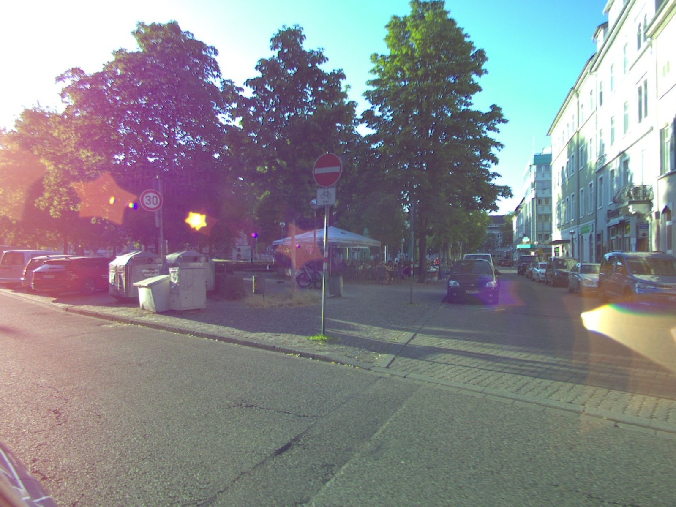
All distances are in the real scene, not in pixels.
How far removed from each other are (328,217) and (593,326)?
19.4 m

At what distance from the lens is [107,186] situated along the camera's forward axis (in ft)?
60.5

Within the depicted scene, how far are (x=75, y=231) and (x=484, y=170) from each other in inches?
1035

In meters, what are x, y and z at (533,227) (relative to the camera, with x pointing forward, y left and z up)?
(75.16, -35.02, 4.56)

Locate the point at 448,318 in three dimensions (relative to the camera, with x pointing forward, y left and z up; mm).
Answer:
(10404, -2731, -1564)

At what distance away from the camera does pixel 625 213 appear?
2467cm

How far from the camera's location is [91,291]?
16656mm

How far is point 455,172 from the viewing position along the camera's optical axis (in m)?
21.7

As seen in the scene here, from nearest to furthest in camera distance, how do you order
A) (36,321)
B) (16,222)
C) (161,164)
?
(36,321) → (161,164) → (16,222)

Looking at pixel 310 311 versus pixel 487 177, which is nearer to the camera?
pixel 310 311

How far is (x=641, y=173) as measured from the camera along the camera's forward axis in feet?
79.9

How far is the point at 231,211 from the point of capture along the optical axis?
16.9 m

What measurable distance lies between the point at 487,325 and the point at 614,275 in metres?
7.40

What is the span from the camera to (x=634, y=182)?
2502 cm

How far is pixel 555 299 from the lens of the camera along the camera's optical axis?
15776 mm

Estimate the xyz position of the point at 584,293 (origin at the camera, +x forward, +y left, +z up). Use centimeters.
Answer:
(1725, -1013, -159)

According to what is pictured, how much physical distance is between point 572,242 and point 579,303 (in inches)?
1231

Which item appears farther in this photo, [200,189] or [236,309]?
[200,189]

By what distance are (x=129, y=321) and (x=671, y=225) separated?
24.7 m

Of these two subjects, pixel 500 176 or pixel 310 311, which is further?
pixel 500 176

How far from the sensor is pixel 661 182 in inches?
838

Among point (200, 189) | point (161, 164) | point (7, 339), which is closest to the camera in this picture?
point (7, 339)

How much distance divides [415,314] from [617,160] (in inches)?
991
